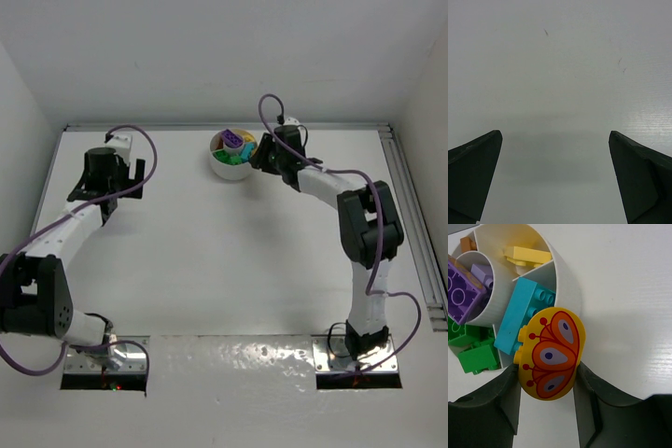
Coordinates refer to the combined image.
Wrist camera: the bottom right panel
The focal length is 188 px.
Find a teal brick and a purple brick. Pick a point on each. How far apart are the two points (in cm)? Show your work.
Teal brick: at (520, 319), depth ≈ 15.6 cm
Purple brick: at (448, 282), depth ≈ 15.1 cm
Offset in the image plane ≈ 6.5 cm
Depth offset = 15.6 - 15.1 = 0.5 cm
Straight-line distance = √(offset in the image plane² + depth offset²) = √(6.5² + 0.5²) = 6.5 cm
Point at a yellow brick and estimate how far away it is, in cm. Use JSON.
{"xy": [526, 255], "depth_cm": 18.2}
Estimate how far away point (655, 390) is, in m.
0.196
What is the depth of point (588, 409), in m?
0.092
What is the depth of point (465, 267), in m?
0.173
